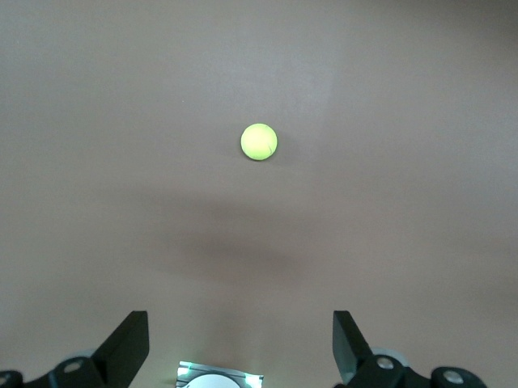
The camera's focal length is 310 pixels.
| the tennis ball at x=259, y=142 separation from fingertips | 424mm. |
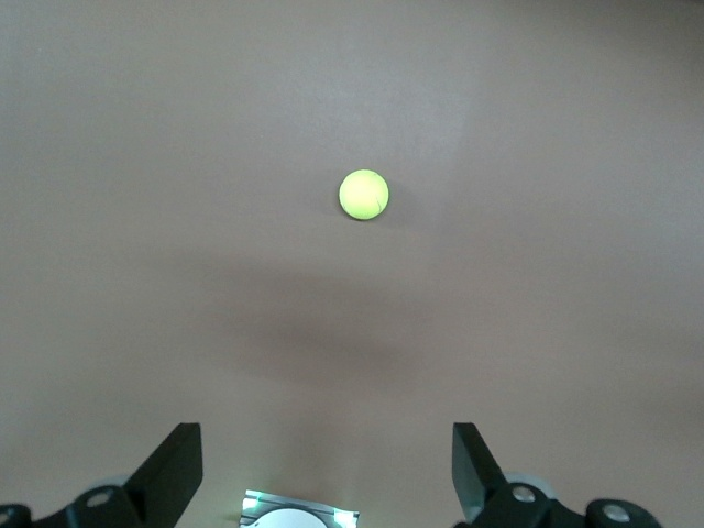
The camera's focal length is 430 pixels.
| the yellow-green tennis ball at x=364, y=196 separation from fingertips | 423mm. |
